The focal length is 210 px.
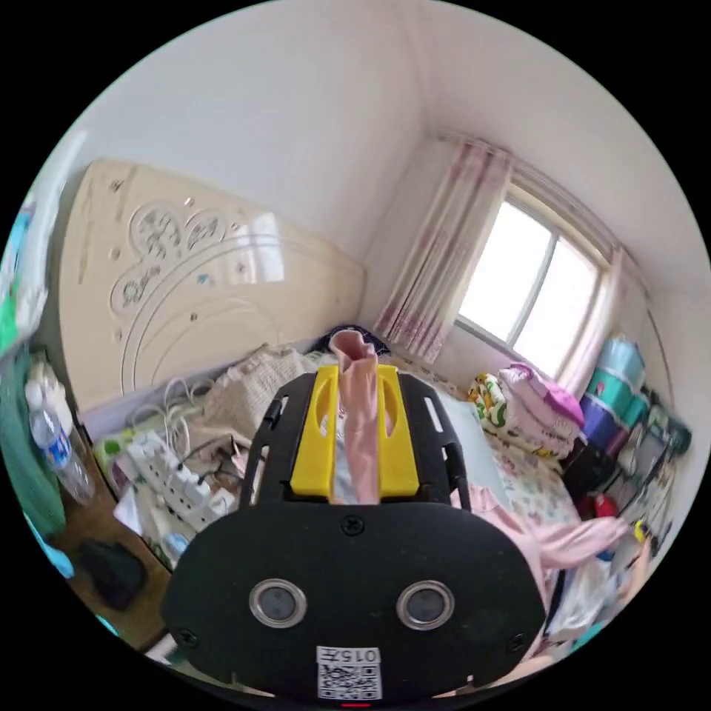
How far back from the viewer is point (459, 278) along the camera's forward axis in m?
1.823

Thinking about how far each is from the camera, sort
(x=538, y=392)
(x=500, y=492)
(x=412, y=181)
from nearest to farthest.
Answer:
1. (x=500, y=492)
2. (x=538, y=392)
3. (x=412, y=181)

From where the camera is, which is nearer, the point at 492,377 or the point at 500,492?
the point at 500,492

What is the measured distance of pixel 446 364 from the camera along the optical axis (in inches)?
87.11

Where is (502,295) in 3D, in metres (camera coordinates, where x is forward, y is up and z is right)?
(2.003, 0.784, 1.688)

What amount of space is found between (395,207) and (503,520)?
2678mm

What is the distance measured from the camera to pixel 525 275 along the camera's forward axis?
1847 millimetres

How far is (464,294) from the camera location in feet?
6.203

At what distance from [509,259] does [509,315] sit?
66.0 centimetres

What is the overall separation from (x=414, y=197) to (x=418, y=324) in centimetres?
139.8

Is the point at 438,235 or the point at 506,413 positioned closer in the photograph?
the point at 506,413

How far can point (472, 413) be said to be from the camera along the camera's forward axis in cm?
163.8

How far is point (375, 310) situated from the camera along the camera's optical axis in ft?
7.286

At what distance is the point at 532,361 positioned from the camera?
2.038 metres

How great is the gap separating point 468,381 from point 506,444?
35.50 inches

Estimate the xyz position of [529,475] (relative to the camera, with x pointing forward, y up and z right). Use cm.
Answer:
(108.1, -83.2, 126.7)

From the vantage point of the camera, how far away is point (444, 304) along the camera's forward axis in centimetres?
193.1

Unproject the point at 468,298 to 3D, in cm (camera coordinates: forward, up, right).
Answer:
(212.2, 73.8, 127.2)

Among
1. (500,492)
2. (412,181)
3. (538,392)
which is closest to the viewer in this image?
(500,492)

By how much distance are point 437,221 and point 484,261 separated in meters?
0.718

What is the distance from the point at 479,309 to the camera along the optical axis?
212.1cm

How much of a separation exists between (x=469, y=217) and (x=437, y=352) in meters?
1.497
